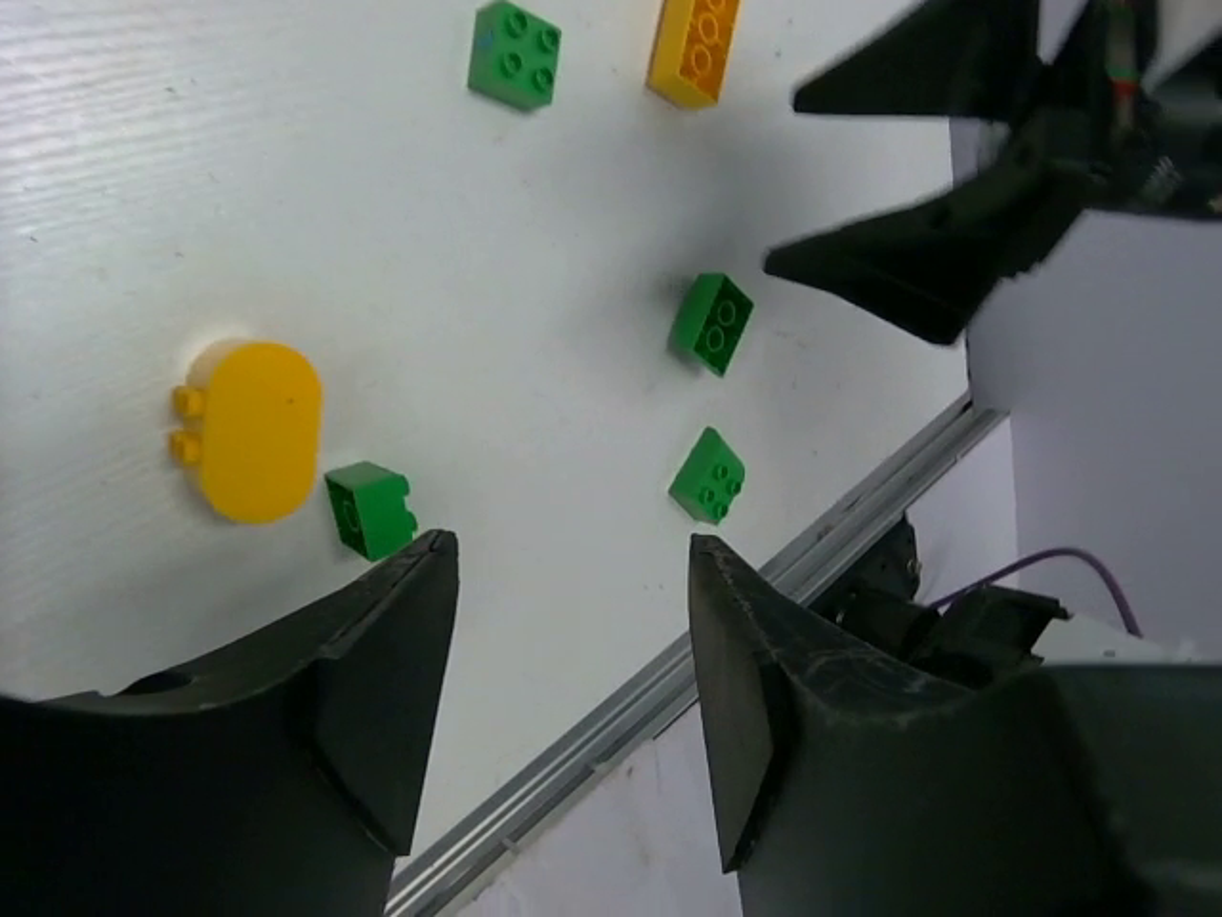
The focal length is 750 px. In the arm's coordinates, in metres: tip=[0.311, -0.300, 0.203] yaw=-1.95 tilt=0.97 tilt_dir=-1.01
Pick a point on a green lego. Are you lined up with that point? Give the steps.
Green lego: pixel (516, 46)
Going straight down, the gripper lands at: (296, 460)
Error right in the image ≈ 0.100 m
Error up in the image ≈ 0.163 m
Image right, in the arm's axes = (cos(yaw), sin(yaw)) = (cos(-1.95), sin(-1.95)) = (-0.370, -0.929)
Image up, in the arm's axes = (-sin(yaw), cos(yaw)) = (0.929, -0.370)
Move = error right × image right + error up × image up = 0.100 × (-0.370, -0.929) + 0.163 × (0.929, -0.370) = (0.114, -0.153) m
Target = tip + move = (0.311, -0.300) + (0.114, -0.153) = (0.425, -0.453) m
Length of the move = √(0.114² + (-0.153)²) = 0.191 m
Lined up (within 0.02 m)? 0.191 ≥ 0.02, so no
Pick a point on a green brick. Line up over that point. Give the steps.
Green brick: pixel (375, 524)
Going straight down, the gripper lands at: (296, 460)
Error right in the image ≈ 0.029 m
Error up in the image ≈ -0.027 m
Image right, in the arm's axes = (cos(yaw), sin(yaw)) = (cos(-1.95), sin(-1.95)) = (-0.370, -0.929)
Image up, in the arm's axes = (-sin(yaw), cos(yaw)) = (0.929, -0.370)
Move = error right × image right + error up × image up = 0.029 × (-0.370, -0.929) + (-0.027) × (0.929, -0.370) = (-0.036, -0.017) m
Target = tip + move = (0.311, -0.300) + (-0.036, -0.017) = (0.275, -0.317) m
Length of the move = √((-0.036)² + (-0.017)²) = 0.040 m
Lined up before the move (within 0.02 m)? 0.040 ≥ 0.02, so no
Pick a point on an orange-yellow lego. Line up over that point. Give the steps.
Orange-yellow lego: pixel (684, 58)
Going straight down, the gripper lands at: (296, 460)
Error right in the image ≈ 0.197 m
Error up in the image ≈ 0.181 m
Image right, in the arm's axes = (cos(yaw), sin(yaw)) = (cos(-1.95), sin(-1.95)) = (-0.370, -0.929)
Image up, in the arm's axes = (-sin(yaw), cos(yaw)) = (0.929, -0.370)
Move = error right × image right + error up × image up = 0.197 × (-0.370, -0.929) + 0.181 × (0.929, -0.370) = (0.095, -0.250) m
Target = tip + move = (0.311, -0.300) + (0.095, -0.250) = (0.406, -0.550) m
Length of the move = √(0.095² + (-0.250)²) = 0.267 m
Lined up before the move (within 0.02 m)? 0.267 ≥ 0.02, so no
